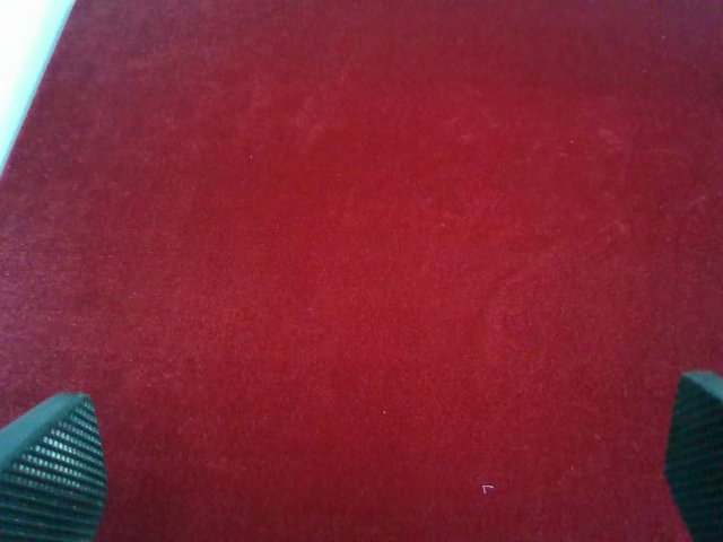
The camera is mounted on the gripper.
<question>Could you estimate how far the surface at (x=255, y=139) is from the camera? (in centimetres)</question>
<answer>Approximately 48.8 centimetres</answer>
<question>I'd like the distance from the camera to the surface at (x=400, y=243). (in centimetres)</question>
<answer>Approximately 43.8 centimetres</answer>
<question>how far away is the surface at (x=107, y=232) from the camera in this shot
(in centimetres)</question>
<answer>Approximately 44.4 centimetres</answer>
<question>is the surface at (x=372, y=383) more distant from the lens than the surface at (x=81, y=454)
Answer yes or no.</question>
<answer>Yes</answer>
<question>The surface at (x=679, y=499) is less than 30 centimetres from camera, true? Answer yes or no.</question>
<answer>Yes</answer>
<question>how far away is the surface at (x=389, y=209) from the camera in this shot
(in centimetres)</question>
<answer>Approximately 45.4 centimetres</answer>
